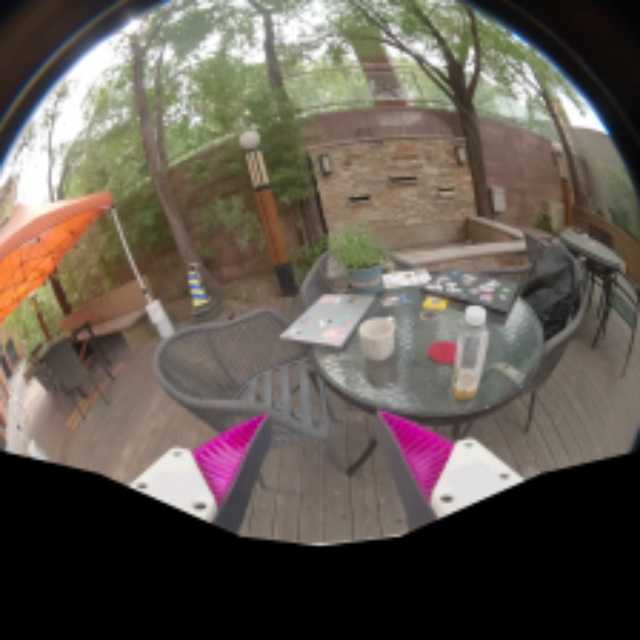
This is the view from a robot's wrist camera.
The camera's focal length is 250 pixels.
Which is the closer of the two, the point at column 335, row 321 or the point at column 150, row 187? Return JSON.
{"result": "point at column 335, row 321"}
Please report the distance between the lens and the point at column 318, row 144. Measure in meters. Return JSON.
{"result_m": 2.93}
the depth at the point at column 290, row 458? Measure in meters. Return JSON.
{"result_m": 1.18}
